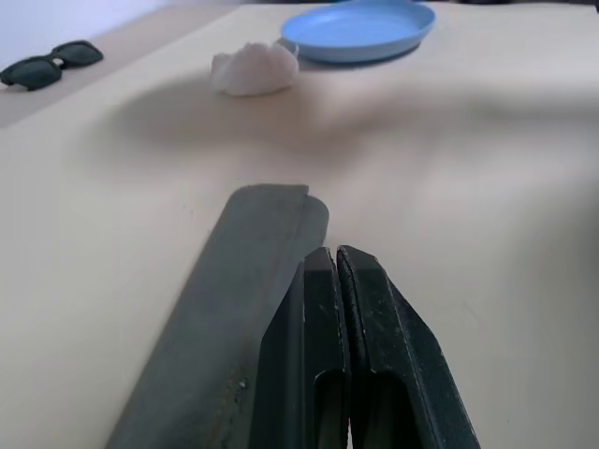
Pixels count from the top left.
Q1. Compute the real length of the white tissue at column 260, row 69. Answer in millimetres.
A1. ~90 millimetres.

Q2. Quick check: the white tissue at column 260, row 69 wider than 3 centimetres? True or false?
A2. True.

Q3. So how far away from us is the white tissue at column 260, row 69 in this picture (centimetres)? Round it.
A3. ~37 centimetres.

